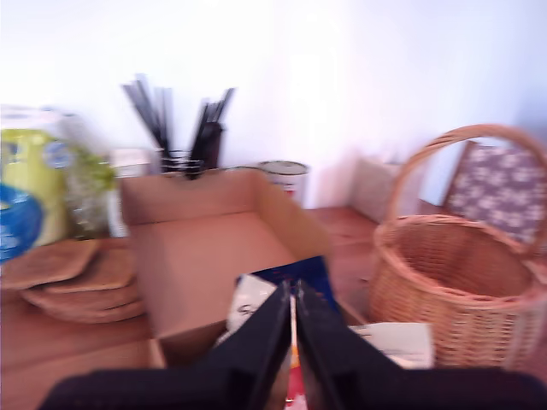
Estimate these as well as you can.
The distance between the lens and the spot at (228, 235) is 0.520 meters.
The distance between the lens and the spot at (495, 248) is 0.474 meters.
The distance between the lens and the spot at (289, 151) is 0.777 meters.
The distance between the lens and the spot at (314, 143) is 0.795 meters.
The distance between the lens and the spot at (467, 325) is 0.366 meters.
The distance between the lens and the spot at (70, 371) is 0.371 meters.
